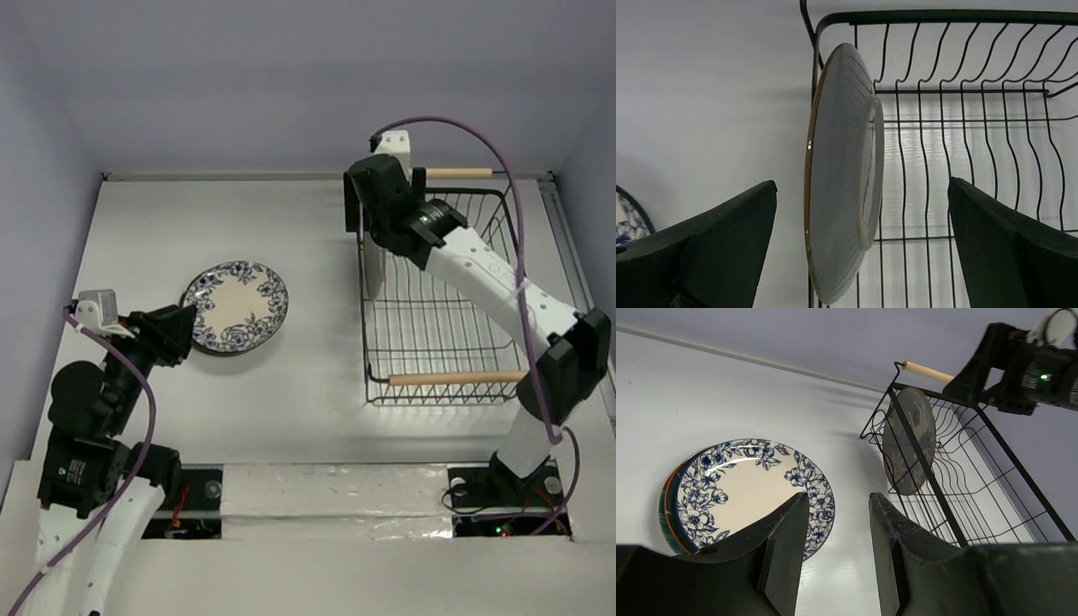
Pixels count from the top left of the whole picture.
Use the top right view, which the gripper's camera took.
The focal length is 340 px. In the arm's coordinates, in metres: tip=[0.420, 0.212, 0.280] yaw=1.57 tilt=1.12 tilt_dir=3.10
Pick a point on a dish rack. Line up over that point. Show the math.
Dish rack: pixel (940, 18)
Spot straight below the gripper: (857, 199)
Error right in the image ≈ 0.067 m
Error up in the image ≈ 0.146 m
Image right, in the arm's axes = (cos(yaw), sin(yaw)) = (cos(1.57), sin(1.57)) = (0.001, 1.000)
Image up, in the arm's axes = (-sin(yaw), cos(yaw)) = (-1.000, 0.001)
Move = error right × image right + error up × image up = 0.067 × (0.001, 1.000) + 0.146 × (-1.000, 0.001) = (-0.146, 0.067) m
New position = tip + move = (0.420, 0.212) + (-0.146, 0.067) = (0.274, 0.279) m
Distance to move = √((-0.146)² + 0.067²) = 0.161 m
Lined up to begin with (within 0.02 m)? 0.161 ≥ 0.02, so no
